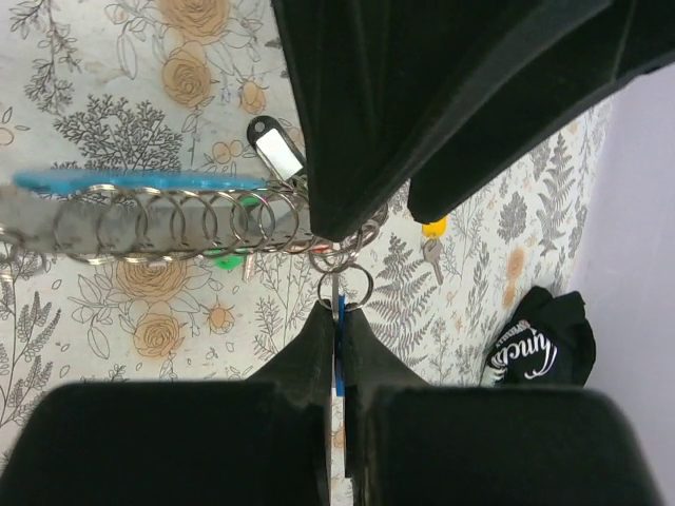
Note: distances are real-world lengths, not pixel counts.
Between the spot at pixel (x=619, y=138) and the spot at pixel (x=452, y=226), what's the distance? 383 millimetres.
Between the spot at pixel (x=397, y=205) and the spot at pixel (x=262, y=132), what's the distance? 135 millimetres.
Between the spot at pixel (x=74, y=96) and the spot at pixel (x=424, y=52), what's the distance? 184 millimetres.
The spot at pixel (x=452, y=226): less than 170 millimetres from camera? Nope.
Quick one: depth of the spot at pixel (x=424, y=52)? 82 millimetres.
